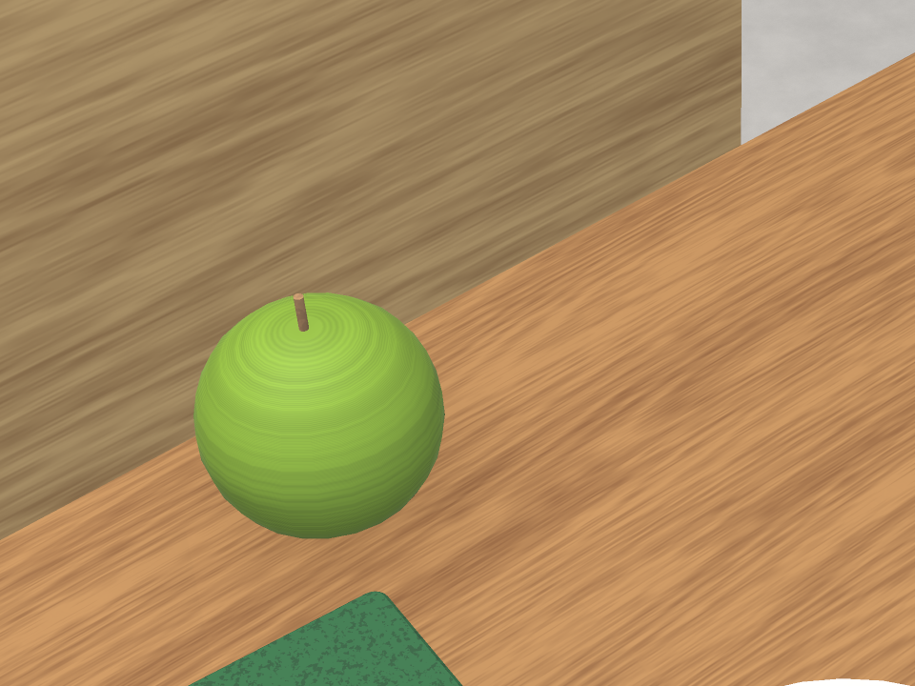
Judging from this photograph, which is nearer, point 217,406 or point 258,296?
point 217,406

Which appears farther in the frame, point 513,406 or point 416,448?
point 513,406

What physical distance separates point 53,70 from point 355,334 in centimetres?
37.7

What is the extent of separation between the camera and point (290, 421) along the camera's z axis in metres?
0.490

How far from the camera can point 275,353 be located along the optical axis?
1.633 feet

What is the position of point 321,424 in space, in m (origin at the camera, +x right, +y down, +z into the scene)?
(-0.033, 0.020, 0.490)

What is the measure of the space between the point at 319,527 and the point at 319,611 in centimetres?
2.2

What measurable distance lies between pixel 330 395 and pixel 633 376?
0.109 meters

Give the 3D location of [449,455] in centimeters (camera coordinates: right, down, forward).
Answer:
(-0.2, 3.0, 54.8)

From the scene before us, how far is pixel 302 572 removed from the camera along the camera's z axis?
20.50 inches

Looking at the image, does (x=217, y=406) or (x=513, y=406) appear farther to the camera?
(x=513, y=406)

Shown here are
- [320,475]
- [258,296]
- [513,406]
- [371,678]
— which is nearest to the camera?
[371,678]

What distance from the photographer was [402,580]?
51.5 cm

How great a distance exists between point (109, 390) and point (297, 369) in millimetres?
462

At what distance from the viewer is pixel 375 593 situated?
0.458 meters

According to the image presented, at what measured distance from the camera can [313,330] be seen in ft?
1.645

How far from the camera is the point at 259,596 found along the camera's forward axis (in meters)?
0.516

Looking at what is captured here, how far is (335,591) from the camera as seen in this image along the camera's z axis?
0.515 meters

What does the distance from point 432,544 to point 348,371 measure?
58 millimetres

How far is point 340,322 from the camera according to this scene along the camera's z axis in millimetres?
504

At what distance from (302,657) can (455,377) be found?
0.143 meters

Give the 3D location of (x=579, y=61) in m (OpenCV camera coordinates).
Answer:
(0.061, -0.140, 1.017)

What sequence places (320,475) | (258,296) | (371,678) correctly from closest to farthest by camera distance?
1. (371,678)
2. (320,475)
3. (258,296)
